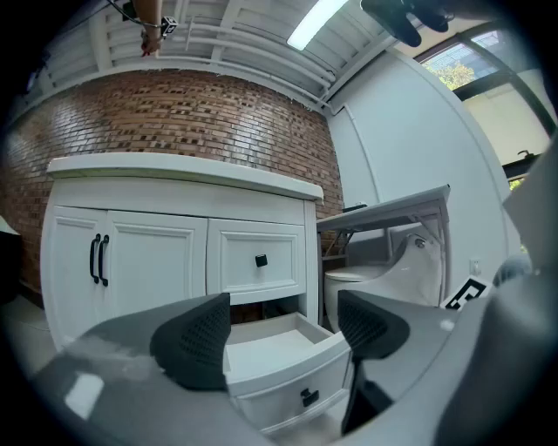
Guess how far the drawer seen at (279, 344) is from the lens.
(A) 19.9 cm (B) 29.5 cm
(B) 29.5 cm

Relative to the camera, is the spot at pixel (276, 328) nearer than the spot at pixel (215, 274)?
(A) Yes (B) No
(B) No

what is distance of the spot at pixel (222, 226) to the camera
(A) 63.7 cm (B) 30.4 cm
(B) 30.4 cm

